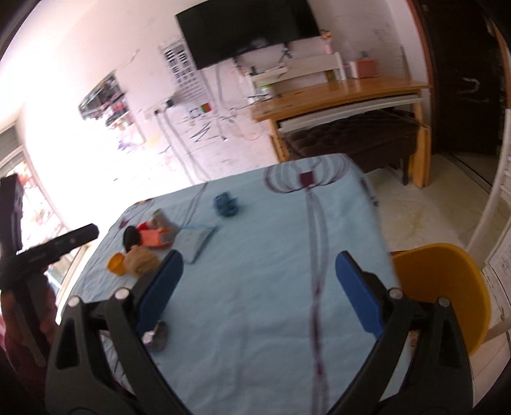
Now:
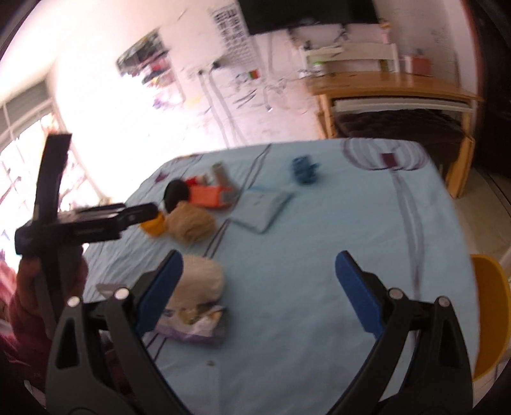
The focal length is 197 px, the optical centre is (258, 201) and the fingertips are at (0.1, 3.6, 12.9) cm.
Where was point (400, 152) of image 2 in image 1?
[320, 168]
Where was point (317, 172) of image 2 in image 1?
[237, 205]
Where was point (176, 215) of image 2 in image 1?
[129, 257]
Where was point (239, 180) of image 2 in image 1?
[178, 220]
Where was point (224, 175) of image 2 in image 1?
[163, 219]
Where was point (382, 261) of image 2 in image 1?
[283, 276]
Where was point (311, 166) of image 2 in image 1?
[230, 200]
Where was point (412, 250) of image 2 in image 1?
[314, 263]
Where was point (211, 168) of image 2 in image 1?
[153, 214]
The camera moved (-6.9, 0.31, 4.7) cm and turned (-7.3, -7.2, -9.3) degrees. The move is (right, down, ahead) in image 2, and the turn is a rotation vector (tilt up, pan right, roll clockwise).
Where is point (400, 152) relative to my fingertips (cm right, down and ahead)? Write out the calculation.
Match in image 1: (320, 168)
Lens distortion: too large to triangulate
Estimated depth ≈ 23.7 cm
Right of the camera ≈ 21.7 cm
Down from the camera ≈ -7.5 cm
Offset = (right, down, depth) - fingertips = (21.7, -7.5, 23.7) - (0.1, 3.6, 12.9) = (21.6, -11.1, 10.8) cm
Between the fingers? no
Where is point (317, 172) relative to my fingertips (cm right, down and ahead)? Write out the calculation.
Match in image 1: (237, 205)
Lens distortion: small
With the camera's turn undone = (237, 205) rotated by (7.3, 7.2, 9.3) degrees = (263, 178)
Parallax in x = 263 - 317 = -54 px
Pixels from centre = 263 - 258 = 5 px
Depth = (focal length * move right - pixels from centre * move ahead) / parallax = (197 * (-6.9) - 5 * 4.7) / (-54) = (-1359.3 - 23.5) / (-54) = -1382.8 / (-54) = 25.6 cm
Right of the camera ≈ 7.9 cm
Down from the camera ≈ -3.9 cm
Offset = (right, down, depth) - fingertips = (7.9, -3.9, 25.6) - (0.1, 3.6, 12.9) = (7.8, -7.5, 12.7) cm
Between the fingers? no
